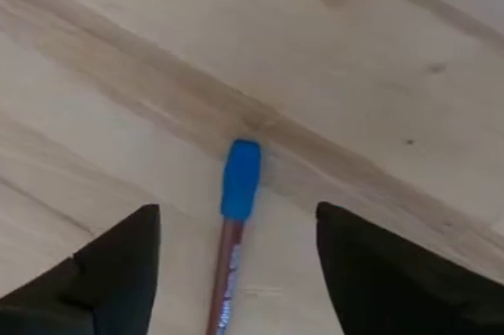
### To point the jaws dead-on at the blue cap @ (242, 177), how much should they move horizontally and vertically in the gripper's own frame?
Right: 0.4 cm; up: 0.1 cm.

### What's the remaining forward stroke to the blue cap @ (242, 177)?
About 2.5 cm.

